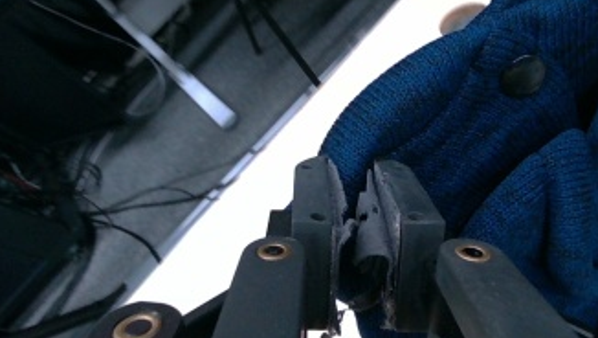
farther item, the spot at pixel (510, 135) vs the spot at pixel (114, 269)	the spot at pixel (114, 269)
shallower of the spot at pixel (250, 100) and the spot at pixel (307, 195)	the spot at pixel (307, 195)
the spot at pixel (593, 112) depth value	0.10 m
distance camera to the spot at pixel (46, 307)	1.47 m
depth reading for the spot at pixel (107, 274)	1.42 m
